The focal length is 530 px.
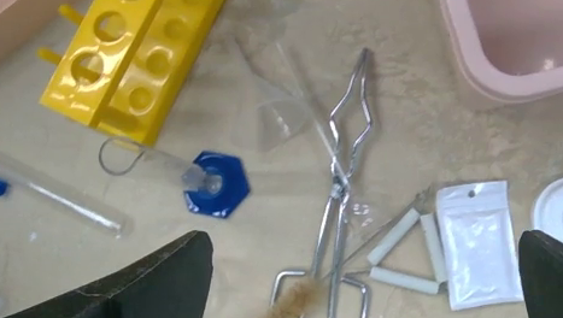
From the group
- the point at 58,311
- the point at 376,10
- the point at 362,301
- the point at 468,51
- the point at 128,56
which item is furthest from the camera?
the point at 376,10

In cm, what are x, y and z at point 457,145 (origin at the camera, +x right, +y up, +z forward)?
(14.3, 1.2, 41.2)

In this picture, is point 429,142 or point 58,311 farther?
point 429,142

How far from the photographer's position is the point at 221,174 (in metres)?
0.438

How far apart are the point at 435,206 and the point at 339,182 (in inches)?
3.17

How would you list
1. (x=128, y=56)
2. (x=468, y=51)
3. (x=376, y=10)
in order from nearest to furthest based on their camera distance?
(x=468, y=51)
(x=128, y=56)
(x=376, y=10)

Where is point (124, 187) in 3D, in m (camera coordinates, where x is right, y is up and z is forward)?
(-0.126, -0.024, 0.457)

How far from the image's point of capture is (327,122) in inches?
17.11

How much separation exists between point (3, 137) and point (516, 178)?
1.406ft

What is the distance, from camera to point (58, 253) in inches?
18.07

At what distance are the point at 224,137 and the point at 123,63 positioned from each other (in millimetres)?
104

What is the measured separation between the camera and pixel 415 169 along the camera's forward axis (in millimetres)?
416

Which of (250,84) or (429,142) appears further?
(250,84)

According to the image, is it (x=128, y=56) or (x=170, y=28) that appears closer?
(x=128, y=56)

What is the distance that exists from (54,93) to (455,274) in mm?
312

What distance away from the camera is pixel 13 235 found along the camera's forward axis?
468 millimetres

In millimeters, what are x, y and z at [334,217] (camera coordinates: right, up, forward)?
(44, -47, 422)

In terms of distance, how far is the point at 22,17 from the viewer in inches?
18.43

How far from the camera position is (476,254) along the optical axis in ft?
1.278

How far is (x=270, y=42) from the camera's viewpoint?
454 millimetres

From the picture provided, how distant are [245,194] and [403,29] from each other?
0.622 feet

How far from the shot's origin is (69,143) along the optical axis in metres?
0.472

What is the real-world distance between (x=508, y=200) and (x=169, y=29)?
308 mm
